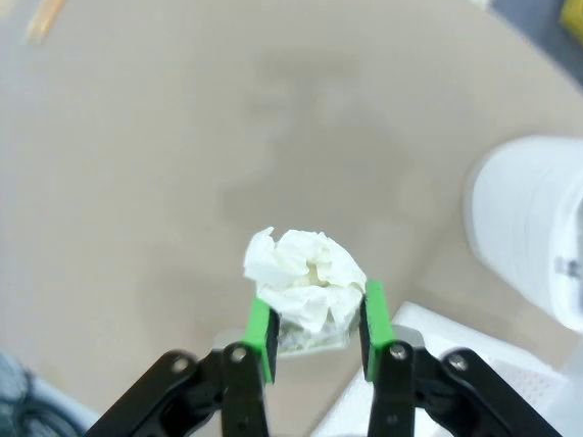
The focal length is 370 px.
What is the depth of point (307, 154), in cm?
30.9
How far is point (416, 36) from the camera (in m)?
0.295
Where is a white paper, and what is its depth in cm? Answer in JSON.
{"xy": [304, 274], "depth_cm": 12.3}
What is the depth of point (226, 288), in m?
0.327
